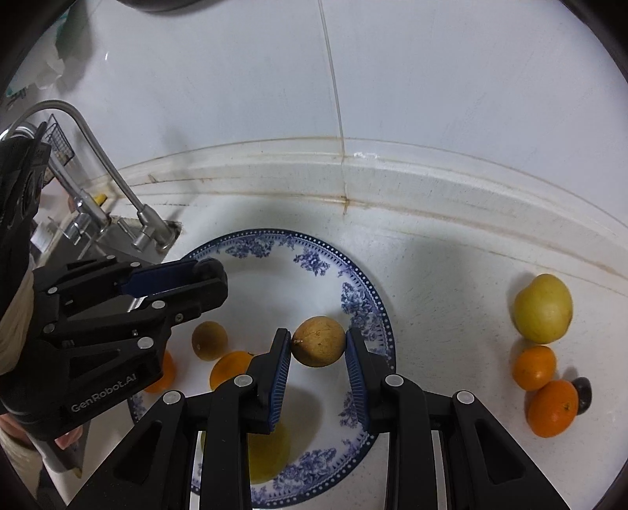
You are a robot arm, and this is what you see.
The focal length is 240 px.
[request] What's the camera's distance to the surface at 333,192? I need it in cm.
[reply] about 22.6 centimetres
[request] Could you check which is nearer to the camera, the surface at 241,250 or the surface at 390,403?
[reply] the surface at 390,403
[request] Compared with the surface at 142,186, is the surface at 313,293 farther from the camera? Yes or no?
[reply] no
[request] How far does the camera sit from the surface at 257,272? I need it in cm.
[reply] about 19.1 centimetres
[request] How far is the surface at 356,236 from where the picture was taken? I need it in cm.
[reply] about 20.4 centimetres
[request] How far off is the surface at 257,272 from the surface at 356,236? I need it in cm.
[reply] about 8.8 centimetres
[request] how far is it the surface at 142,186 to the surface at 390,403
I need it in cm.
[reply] about 46.1 centimetres
